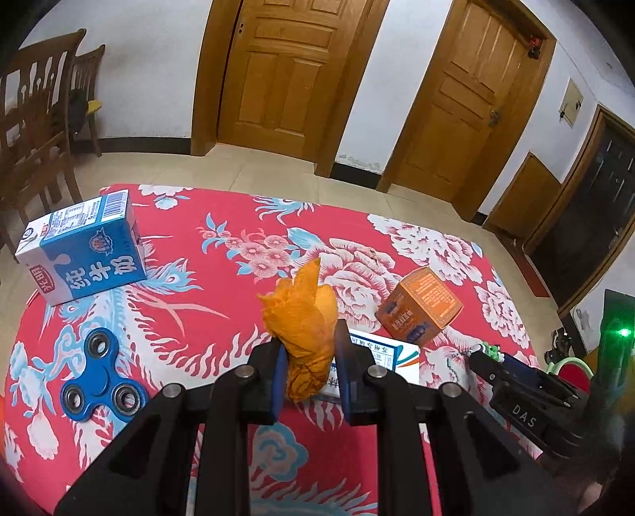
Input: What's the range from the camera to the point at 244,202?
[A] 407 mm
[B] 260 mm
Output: B
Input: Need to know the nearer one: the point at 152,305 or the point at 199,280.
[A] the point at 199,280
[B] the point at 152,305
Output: B
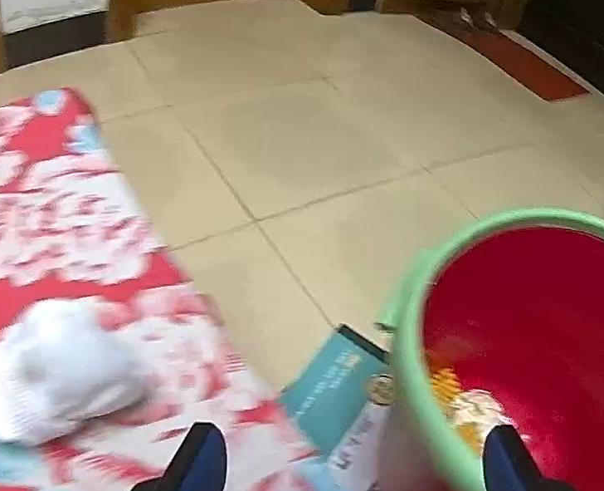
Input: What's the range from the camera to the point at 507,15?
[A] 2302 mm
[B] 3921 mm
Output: A
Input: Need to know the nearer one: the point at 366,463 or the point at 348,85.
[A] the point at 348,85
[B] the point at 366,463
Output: B
